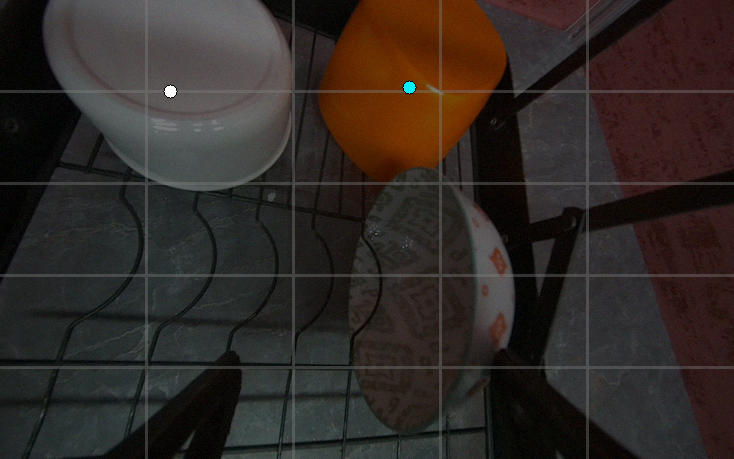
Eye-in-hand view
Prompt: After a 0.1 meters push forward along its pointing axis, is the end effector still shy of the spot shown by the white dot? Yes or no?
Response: no

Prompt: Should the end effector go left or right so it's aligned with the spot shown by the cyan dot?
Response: right

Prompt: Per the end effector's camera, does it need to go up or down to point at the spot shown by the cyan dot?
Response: up

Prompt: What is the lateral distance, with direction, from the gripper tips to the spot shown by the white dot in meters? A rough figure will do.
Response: left 0.08 meters

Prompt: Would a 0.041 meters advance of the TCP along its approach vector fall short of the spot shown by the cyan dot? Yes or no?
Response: yes

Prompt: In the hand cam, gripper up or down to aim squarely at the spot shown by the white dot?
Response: up

